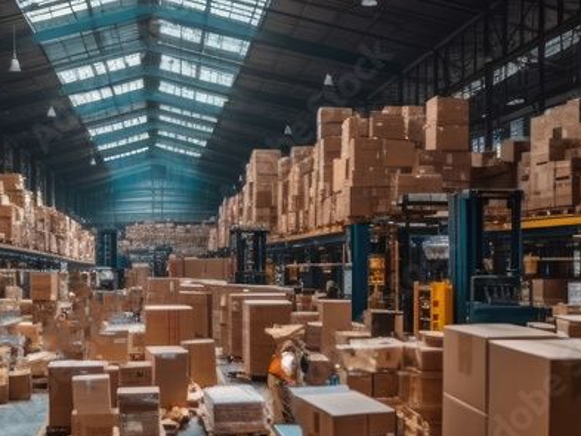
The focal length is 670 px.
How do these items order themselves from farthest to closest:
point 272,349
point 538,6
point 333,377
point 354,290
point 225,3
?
point 225,3, point 538,6, point 354,290, point 272,349, point 333,377

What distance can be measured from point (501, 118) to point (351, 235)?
27.7 ft

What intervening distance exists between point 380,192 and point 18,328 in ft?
24.9

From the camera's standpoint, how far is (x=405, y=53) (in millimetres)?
21501

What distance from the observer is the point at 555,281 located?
40.2 feet

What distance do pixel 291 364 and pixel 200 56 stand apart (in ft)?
61.3

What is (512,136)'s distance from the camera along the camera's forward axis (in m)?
21.4

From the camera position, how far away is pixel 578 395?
11.9ft

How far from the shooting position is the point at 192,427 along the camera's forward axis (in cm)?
758

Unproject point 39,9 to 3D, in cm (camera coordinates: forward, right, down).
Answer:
(1899, -728, -595)

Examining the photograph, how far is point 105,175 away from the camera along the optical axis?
48.0 meters

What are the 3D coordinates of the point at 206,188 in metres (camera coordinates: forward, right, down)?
(51.23, -6.68, -2.17)

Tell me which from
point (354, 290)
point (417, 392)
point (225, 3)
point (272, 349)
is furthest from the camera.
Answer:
point (225, 3)

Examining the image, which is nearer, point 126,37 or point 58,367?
point 58,367

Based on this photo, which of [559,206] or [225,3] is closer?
[559,206]

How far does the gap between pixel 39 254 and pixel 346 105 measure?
13.7 m

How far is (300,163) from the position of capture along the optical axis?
60.9 ft

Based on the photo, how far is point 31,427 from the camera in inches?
293

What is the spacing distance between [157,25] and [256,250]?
7993 mm

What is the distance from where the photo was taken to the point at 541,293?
40.3 ft

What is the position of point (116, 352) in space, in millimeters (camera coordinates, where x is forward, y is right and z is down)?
(9409, -2585, 1985)

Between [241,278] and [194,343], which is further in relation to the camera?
[241,278]

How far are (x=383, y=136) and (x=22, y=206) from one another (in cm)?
1514
